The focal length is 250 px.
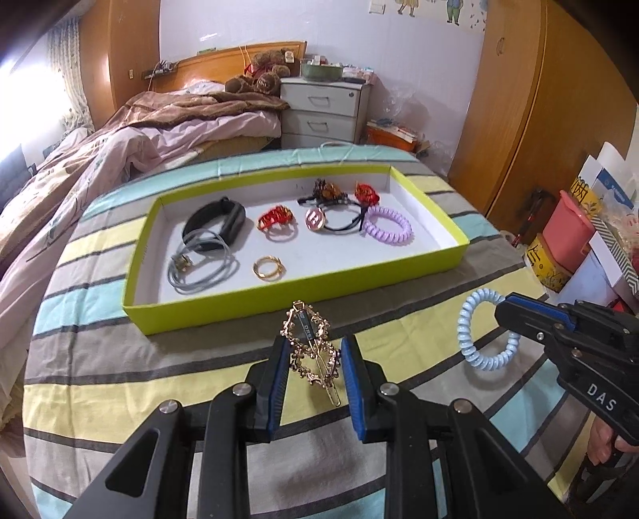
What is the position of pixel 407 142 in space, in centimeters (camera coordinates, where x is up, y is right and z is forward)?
(76.8, 50.7, 115.4)

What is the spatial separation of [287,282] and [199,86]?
1849 mm

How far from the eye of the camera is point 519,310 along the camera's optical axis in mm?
114

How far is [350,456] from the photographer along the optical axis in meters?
0.112

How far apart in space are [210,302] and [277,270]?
64mm

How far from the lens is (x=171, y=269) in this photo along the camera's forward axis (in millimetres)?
175

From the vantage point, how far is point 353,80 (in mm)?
877

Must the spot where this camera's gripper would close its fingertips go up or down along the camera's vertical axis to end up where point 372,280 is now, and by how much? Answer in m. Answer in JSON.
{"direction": "up", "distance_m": 0.034}

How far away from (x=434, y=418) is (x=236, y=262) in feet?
0.589

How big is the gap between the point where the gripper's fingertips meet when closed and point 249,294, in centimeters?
5.1

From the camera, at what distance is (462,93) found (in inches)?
37.70

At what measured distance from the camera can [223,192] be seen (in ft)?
0.780

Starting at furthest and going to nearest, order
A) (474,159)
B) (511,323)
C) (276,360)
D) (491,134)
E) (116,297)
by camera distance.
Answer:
(474,159)
(491,134)
(116,297)
(511,323)
(276,360)

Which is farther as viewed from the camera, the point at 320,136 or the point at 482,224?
the point at 320,136

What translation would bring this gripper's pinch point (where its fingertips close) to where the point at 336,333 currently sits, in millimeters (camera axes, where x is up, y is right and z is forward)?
(-2, 13, 33)

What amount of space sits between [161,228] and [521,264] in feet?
1.380

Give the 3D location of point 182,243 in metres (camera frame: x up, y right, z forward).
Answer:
(0.034, -0.126, 0.204)

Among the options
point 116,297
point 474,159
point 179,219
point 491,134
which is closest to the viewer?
point 116,297

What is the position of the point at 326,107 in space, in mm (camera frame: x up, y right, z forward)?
(809, 42, 954)

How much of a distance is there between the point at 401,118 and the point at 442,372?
1558 millimetres

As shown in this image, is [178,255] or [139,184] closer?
[178,255]

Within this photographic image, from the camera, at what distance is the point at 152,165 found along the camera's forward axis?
0.575 m

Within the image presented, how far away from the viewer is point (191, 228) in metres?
0.209

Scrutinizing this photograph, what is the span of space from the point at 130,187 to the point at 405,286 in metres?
0.406

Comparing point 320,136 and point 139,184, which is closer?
point 139,184

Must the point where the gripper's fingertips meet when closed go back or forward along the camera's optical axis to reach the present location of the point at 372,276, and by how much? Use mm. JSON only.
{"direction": "forward", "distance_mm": 42}

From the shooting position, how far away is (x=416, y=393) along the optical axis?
0.137 m
